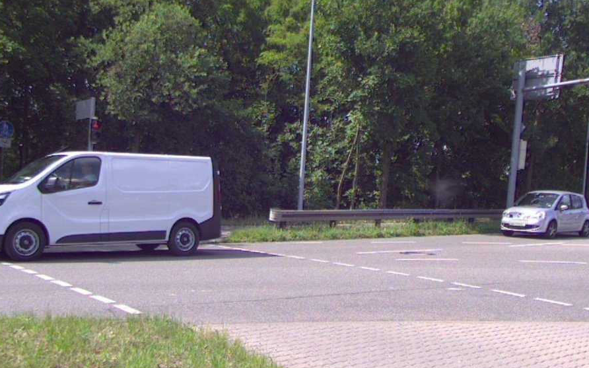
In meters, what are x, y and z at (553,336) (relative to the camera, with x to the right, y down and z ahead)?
(2.52, 1.44, 6.46)

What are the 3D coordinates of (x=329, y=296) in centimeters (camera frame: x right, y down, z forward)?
(42, 135, 811)

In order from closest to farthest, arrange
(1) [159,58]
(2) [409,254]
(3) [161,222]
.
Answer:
(3) [161,222], (2) [409,254], (1) [159,58]

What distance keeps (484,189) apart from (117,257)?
92.1ft

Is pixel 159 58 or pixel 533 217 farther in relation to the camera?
pixel 533 217

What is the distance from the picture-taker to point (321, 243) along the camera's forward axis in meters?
15.8

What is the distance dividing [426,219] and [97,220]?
1348 centimetres

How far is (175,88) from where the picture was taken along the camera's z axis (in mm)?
18879

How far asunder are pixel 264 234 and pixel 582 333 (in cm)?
1174

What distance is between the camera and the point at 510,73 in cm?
2844

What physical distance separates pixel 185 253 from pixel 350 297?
520 cm

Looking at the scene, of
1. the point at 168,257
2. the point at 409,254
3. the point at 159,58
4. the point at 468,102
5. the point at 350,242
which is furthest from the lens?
the point at 468,102

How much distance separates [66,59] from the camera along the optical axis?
78.8 ft

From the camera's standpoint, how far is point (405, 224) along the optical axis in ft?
70.3

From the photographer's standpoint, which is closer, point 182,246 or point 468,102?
point 182,246

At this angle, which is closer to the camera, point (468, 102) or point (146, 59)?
point (146, 59)

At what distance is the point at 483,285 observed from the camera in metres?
9.74

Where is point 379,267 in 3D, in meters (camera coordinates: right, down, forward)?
(1.44, 1.38, 11.18)

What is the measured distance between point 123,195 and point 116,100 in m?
8.03

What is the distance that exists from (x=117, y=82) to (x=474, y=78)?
51.3 ft

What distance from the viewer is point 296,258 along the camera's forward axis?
1204cm

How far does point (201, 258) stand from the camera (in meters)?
11.4

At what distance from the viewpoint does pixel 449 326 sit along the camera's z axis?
21.8ft
